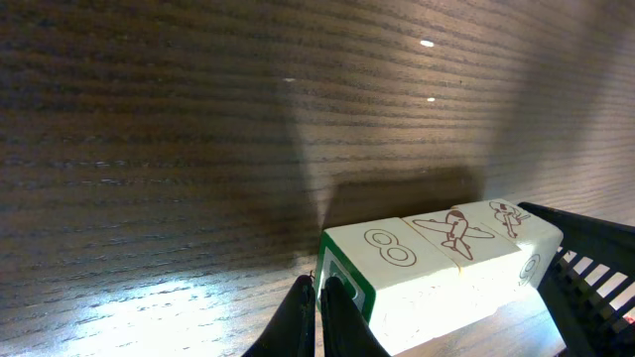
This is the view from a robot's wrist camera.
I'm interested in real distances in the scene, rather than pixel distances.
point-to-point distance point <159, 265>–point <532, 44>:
0.142 m
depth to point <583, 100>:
0.156 m
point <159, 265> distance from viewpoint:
0.078 m
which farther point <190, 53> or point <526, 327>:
point <526, 327>
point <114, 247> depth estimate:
0.071 m
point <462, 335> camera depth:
0.209 m
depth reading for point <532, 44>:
0.117 m
